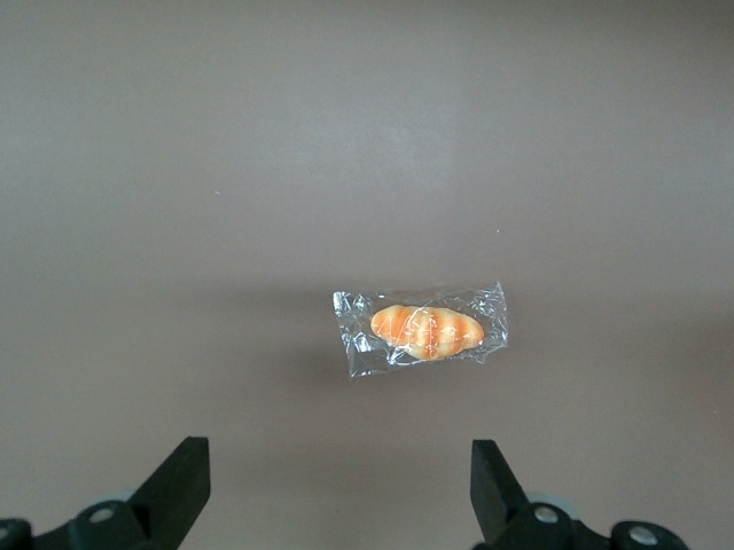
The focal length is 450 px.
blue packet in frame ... Nope
